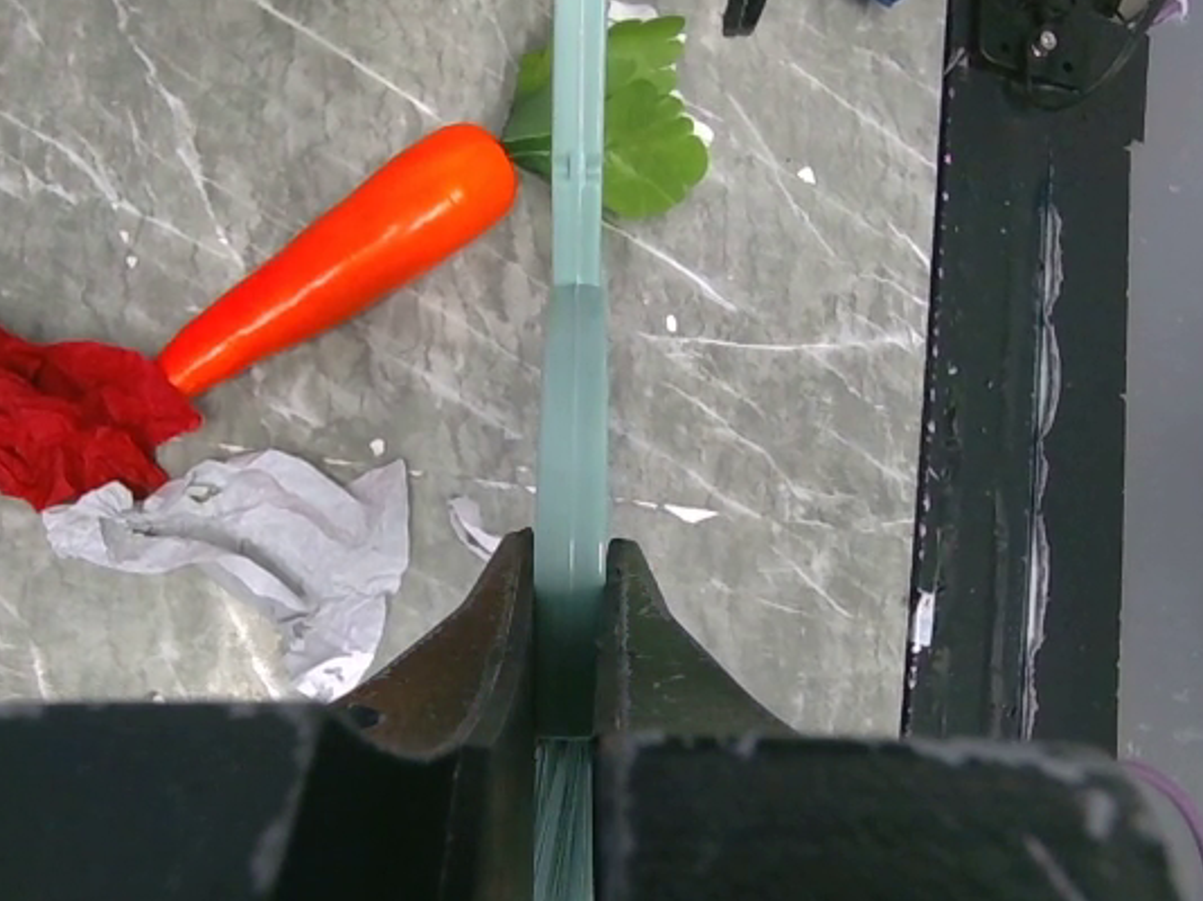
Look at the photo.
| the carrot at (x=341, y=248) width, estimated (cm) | 3.8 |
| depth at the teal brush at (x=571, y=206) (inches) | 5.6 |
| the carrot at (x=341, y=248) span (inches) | 6.2 |
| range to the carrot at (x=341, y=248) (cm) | 34.2 |
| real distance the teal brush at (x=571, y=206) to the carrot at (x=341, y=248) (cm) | 22.6 |
